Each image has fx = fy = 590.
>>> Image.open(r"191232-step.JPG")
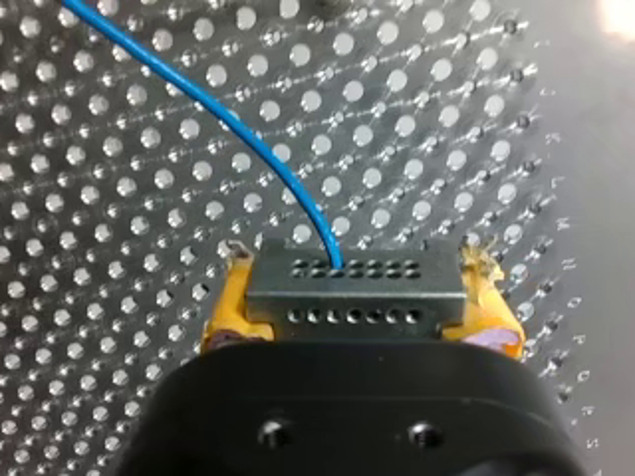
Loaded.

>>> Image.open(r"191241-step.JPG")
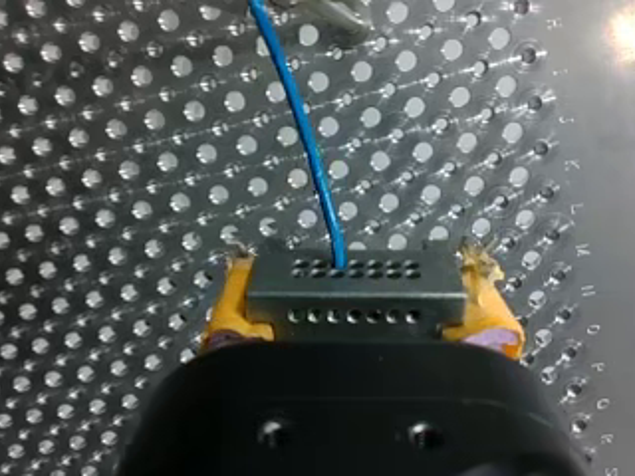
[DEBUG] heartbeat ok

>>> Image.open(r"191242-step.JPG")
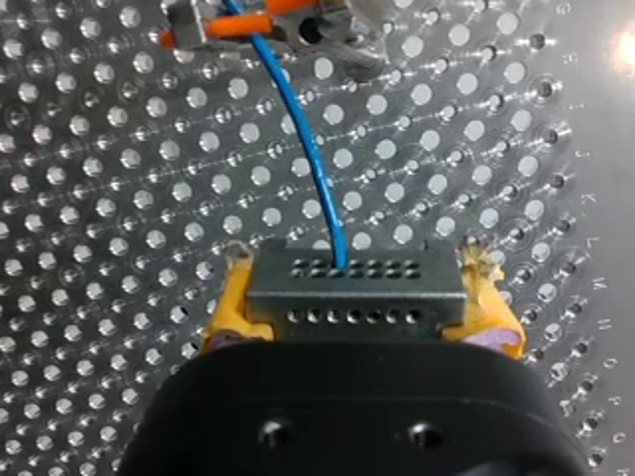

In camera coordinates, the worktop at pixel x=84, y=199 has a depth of 30cm.
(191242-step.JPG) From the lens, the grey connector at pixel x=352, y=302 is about 13cm away.
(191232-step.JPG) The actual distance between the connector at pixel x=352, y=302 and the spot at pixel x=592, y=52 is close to 20cm.
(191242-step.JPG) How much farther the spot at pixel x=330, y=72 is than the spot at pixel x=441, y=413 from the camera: 19cm.
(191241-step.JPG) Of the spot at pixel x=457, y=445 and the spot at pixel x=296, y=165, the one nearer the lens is the spot at pixel x=457, y=445.
